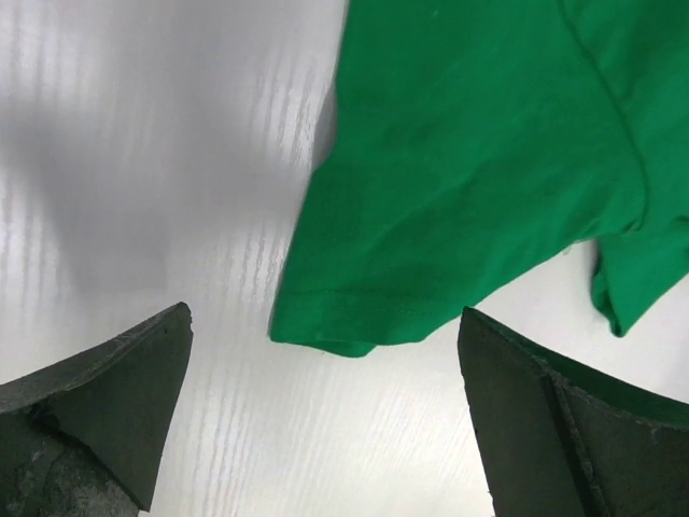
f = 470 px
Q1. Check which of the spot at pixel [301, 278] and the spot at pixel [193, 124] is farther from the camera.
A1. The spot at pixel [301, 278].

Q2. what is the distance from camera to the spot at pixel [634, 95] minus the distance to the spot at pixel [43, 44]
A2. ~7.0 centimetres.

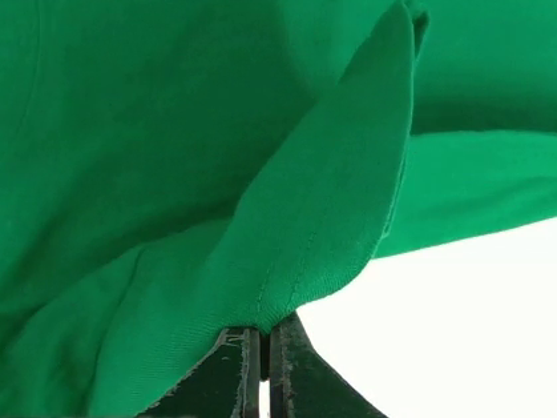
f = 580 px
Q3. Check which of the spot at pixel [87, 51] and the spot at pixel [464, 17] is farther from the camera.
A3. The spot at pixel [464, 17].

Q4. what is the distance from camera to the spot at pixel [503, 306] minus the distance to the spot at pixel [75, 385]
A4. ~14.2 centimetres.

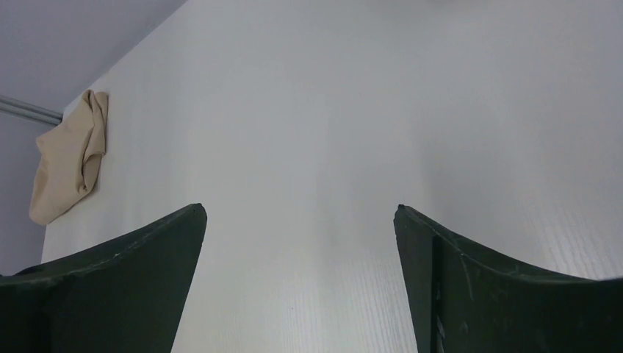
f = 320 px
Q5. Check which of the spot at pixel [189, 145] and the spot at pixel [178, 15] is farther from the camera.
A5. The spot at pixel [178, 15].

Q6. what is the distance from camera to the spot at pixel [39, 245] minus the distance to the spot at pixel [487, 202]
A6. ~51.5 centimetres.

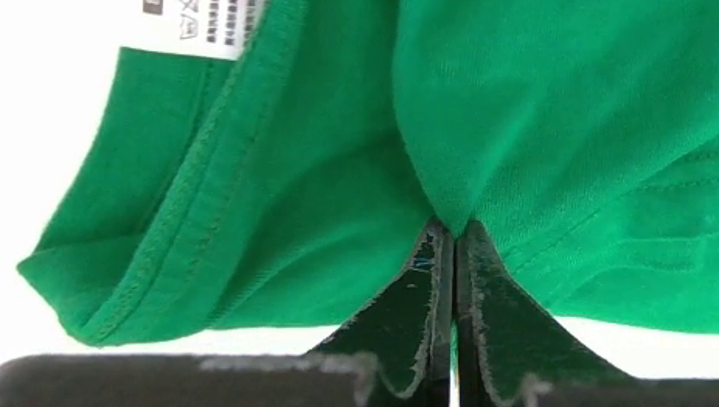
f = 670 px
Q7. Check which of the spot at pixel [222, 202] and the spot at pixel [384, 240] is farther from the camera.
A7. The spot at pixel [384, 240].

